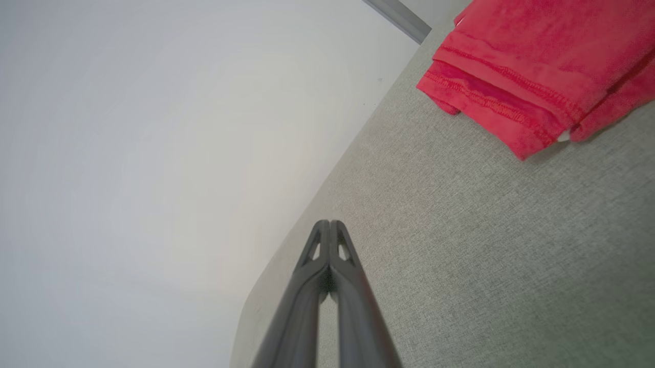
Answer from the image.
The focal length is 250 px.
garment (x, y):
527,66
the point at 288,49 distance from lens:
531 mm
